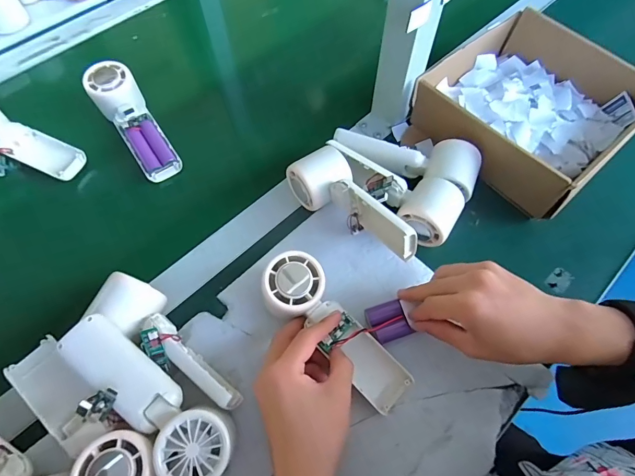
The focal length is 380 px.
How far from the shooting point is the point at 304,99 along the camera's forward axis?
974 mm

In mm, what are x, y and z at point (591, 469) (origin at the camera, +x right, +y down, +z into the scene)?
(180, 152, 247)

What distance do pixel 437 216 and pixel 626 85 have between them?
0.985 ft

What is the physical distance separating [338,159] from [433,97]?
0.432ft

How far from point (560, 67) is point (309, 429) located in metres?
0.54

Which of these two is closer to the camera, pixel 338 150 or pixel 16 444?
pixel 16 444

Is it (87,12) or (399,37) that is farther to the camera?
(87,12)

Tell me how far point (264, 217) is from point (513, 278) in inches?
10.09

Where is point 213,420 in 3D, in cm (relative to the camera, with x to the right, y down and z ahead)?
(-7.8, 13.8, 29.2)

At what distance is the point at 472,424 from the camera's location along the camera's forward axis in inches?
13.18

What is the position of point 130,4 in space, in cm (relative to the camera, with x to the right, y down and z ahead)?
(-29.9, -37.4, 61.6)

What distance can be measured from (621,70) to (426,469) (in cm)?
49.0

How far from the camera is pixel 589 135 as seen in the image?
1.495 feet

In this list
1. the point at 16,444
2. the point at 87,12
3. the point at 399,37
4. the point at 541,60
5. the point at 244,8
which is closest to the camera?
the point at 16,444

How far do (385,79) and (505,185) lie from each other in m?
0.19

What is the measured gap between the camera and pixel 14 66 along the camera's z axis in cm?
56.4

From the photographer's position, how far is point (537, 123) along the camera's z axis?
0.45 meters

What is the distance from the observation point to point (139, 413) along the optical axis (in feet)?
0.99

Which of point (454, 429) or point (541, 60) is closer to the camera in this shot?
point (454, 429)

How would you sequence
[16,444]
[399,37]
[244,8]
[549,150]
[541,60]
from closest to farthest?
[16,444], [399,37], [549,150], [541,60], [244,8]

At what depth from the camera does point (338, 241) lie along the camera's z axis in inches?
16.30

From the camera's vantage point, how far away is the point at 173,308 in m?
0.38

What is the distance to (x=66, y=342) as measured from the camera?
0.31 m
